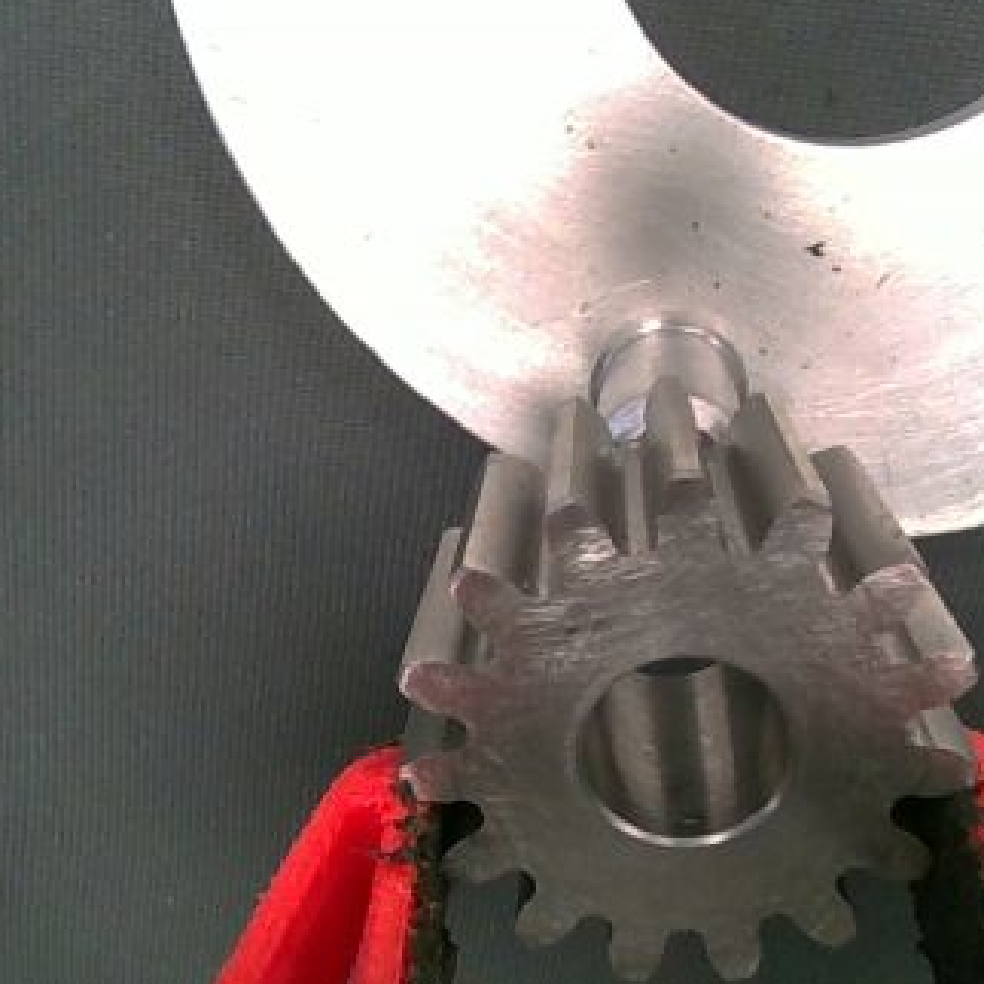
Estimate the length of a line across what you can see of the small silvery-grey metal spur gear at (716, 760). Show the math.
Real span ≈ 4.4 cm
Edges: (523, 460), (833, 942)
Span in the image = √((833 − 523)² + (942 − 460)²) = 573 px
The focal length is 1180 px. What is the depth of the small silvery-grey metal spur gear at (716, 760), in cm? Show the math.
Depth = focal length × real span ÷ span in the image = 1180 × 4.4 ÷ 573 = 9.1 cm
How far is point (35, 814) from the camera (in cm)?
16.3
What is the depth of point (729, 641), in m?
0.078
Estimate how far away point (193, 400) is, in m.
0.139
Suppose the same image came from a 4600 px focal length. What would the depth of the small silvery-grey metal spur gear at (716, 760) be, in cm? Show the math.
Depth = focal length × real span ÷ span in the image = 4600 × 4.4 ÷ 573 = 35.3 cm
